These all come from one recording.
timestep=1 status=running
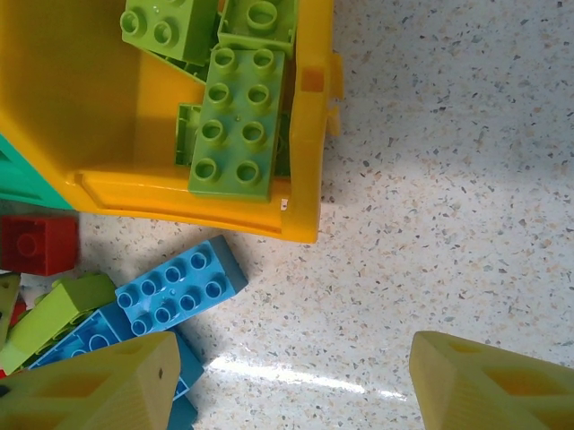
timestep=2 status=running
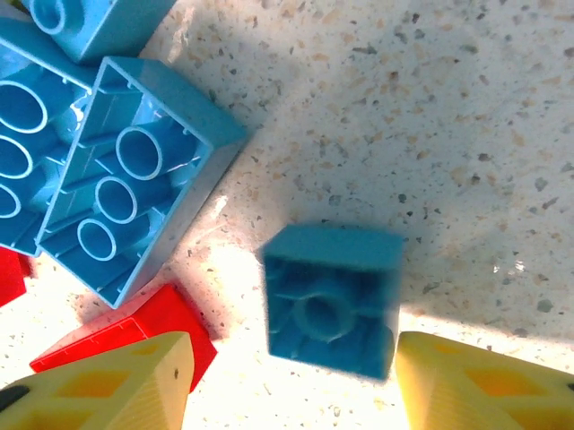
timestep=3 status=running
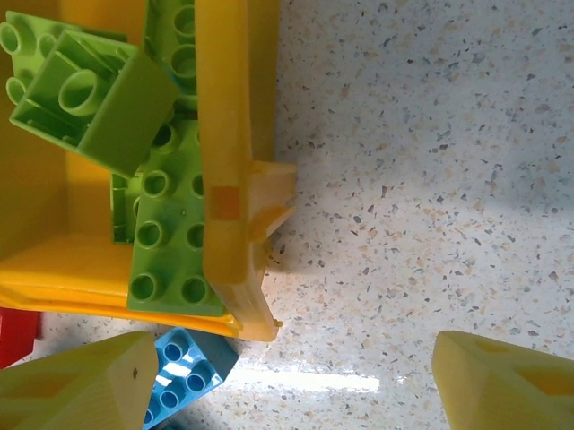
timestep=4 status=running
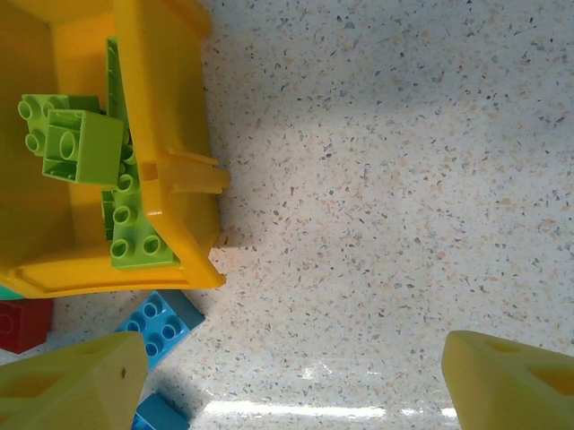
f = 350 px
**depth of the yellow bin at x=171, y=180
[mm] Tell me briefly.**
Maybe 136 mm.

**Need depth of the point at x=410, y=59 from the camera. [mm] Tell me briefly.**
180 mm, roughly.

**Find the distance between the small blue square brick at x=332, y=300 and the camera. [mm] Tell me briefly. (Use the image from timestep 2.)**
Somewhere near 80 mm.

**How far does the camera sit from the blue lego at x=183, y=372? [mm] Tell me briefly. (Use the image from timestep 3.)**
Around 152 mm.

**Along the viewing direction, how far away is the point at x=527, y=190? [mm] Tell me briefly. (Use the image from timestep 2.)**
83 mm, roughly.

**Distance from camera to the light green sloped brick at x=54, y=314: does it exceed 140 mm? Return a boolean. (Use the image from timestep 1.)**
True

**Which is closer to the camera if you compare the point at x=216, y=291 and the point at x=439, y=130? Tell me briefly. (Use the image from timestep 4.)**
Looks like the point at x=439, y=130.

